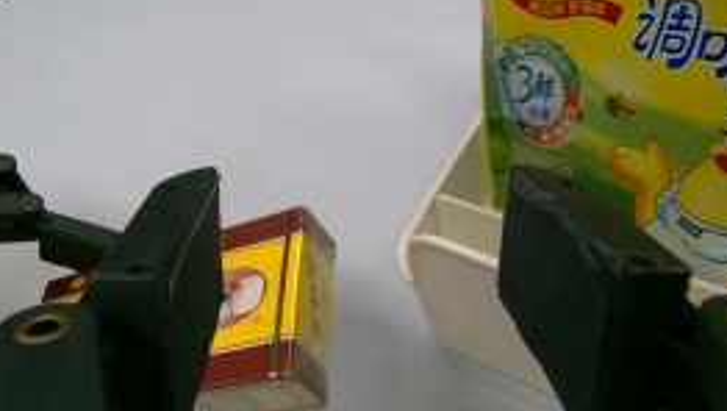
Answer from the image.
Prompt: I'd like the distance from the camera to the box seen at (259, 304). Answer in mm. Answer in a sentence.
Response: The box seen at (259, 304) is at a depth of 182 millimeters.

Prompt: Which one is closer to the lens, the spot at pixel (362, 312) or the spot at pixel (242, 184), in this image? Answer in a sentence.
Response: Between the spot at pixel (362, 312) and the spot at pixel (242, 184), the one more in the foreground is the spot at pixel (362, 312).

Prompt: How much distance separates the camera from the spot at pixel (423, 356)? Answer in mm. Answer in a sentence.
Response: The spot at pixel (423, 356) is at a depth of 259 millimeters.

Prompt: Distance of the spot at pixel (542, 206) from the lens? Answer in mm. Answer in a sentence.
Response: The z-distance from the camera to the spot at pixel (542, 206) is 90 millimeters.

Prompt: If you measured from the camera, would the spot at pixel (12, 162) or the spot at pixel (398, 181) be closer? Answer in a sentence.
Response: Of the spot at pixel (12, 162) and the spot at pixel (398, 181), nearest the camera position is the spot at pixel (12, 162).

